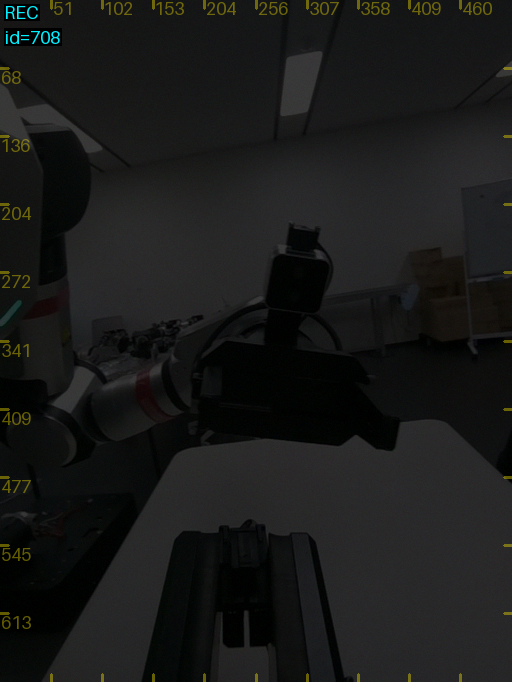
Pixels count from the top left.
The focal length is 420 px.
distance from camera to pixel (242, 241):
18 feet
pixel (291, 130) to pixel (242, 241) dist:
5 feet
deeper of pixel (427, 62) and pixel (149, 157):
Pixel (149, 157)
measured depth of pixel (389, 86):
15 feet
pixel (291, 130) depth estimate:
17 feet
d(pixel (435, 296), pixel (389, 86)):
8 feet
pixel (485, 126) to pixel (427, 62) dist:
5 feet
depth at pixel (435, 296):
17 feet
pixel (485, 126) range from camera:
17 feet
